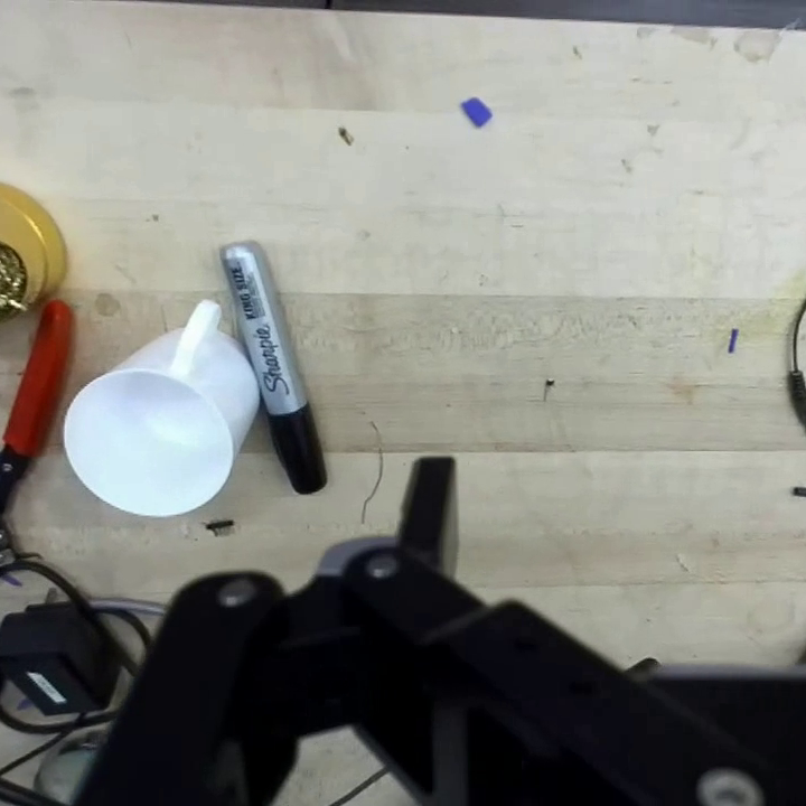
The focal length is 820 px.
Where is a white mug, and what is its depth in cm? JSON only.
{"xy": [160, 415], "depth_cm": 36.5}
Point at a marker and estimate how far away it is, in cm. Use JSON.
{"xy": [245, 261], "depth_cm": 40.6}
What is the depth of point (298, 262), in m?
0.427
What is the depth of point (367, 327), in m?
0.443
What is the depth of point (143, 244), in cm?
41.8
